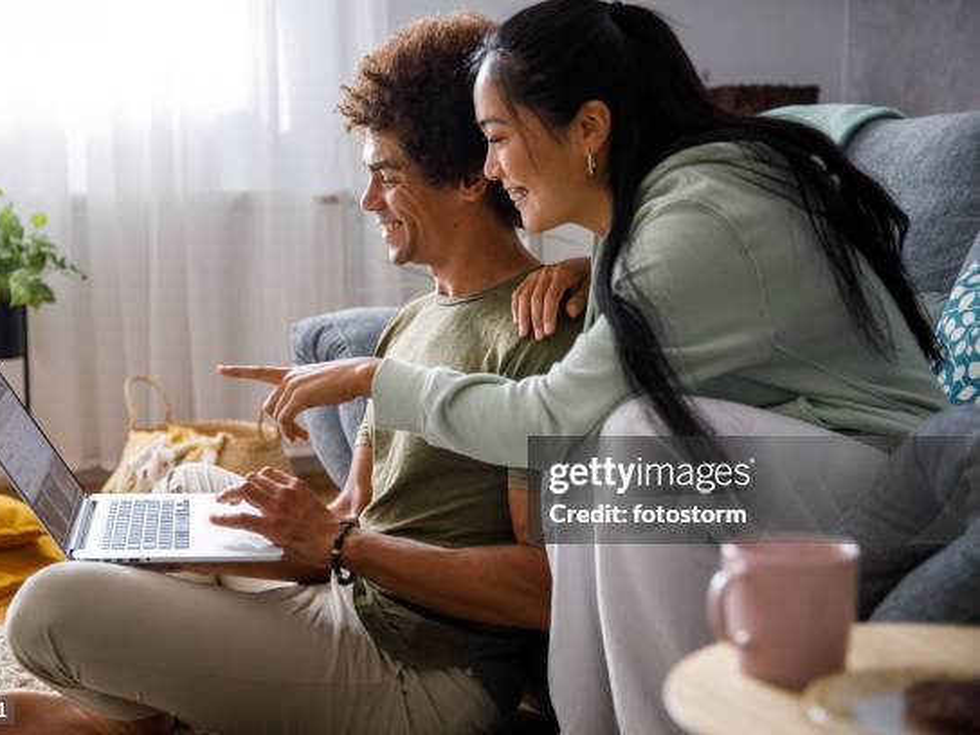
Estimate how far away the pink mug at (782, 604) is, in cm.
67.3
